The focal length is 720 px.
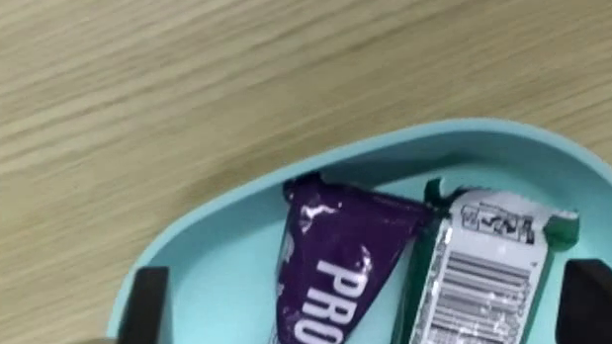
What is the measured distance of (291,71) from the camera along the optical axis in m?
0.255

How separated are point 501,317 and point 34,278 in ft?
0.553

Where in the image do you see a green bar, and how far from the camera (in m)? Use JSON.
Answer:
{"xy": [472, 318], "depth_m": 0.231}

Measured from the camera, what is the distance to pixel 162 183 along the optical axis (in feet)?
0.855

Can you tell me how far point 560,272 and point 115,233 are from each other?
15.8 centimetres

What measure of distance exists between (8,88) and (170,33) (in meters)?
0.065

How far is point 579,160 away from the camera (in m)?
0.224

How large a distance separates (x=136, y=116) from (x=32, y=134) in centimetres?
4.1

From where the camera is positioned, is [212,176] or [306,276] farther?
[212,176]

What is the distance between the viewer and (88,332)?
267 mm

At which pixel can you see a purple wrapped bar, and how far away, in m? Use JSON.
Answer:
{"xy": [322, 307], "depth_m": 0.228}

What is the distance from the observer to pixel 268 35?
254 mm

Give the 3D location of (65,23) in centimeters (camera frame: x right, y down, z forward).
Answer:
(-8.7, -5.4, 25.6)

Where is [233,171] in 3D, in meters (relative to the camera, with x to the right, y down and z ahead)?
(-0.026, 0.000, 0.259)

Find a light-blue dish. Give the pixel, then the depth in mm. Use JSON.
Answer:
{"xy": [218, 289], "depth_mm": 262}

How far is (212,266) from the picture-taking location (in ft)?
0.855

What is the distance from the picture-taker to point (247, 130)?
0.845ft

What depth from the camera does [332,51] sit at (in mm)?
254

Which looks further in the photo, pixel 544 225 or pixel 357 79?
pixel 357 79
